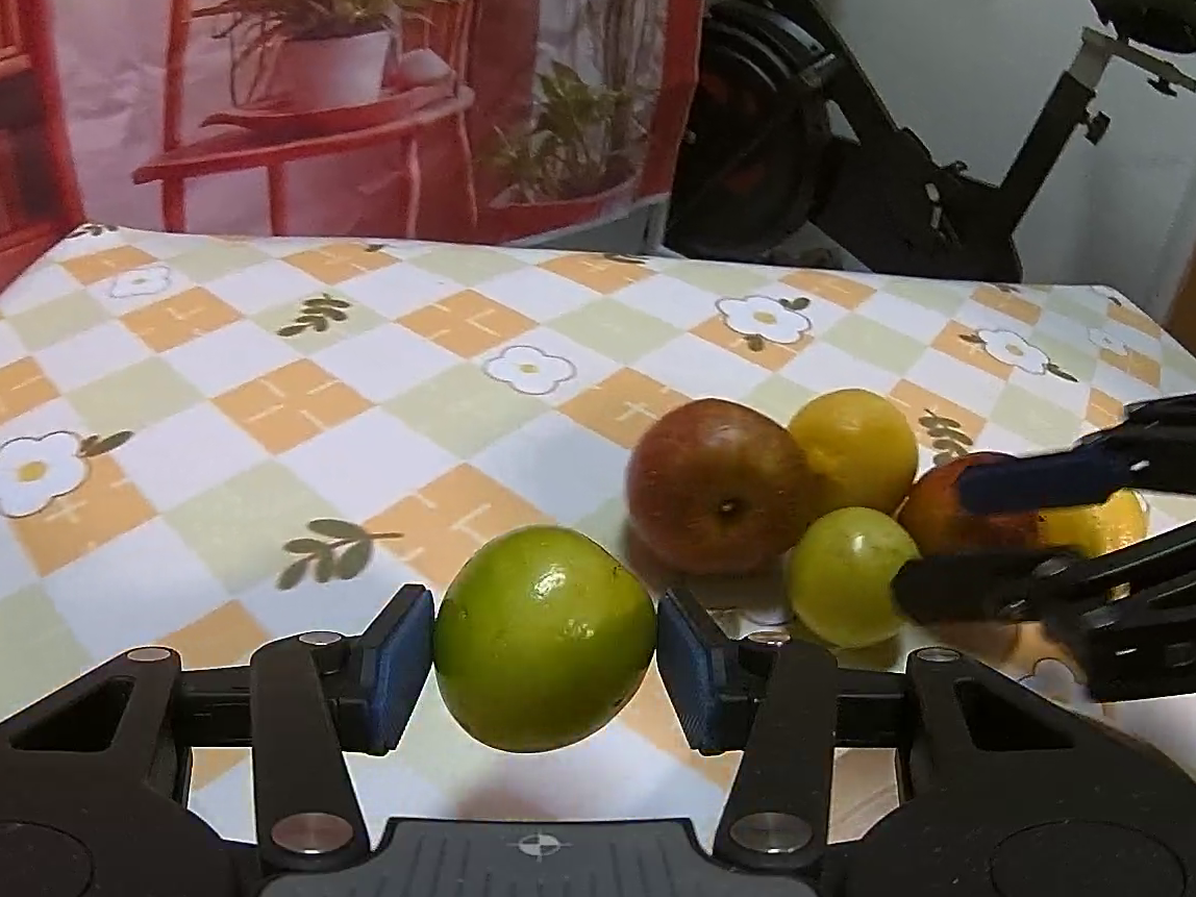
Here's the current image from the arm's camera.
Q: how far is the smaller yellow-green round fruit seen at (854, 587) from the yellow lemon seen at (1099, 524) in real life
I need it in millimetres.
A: roughly 114 mm
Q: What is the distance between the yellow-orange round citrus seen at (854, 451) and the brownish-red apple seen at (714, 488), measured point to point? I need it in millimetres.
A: roughly 65 mm
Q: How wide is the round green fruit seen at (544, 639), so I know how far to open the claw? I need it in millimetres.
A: roughly 44 mm
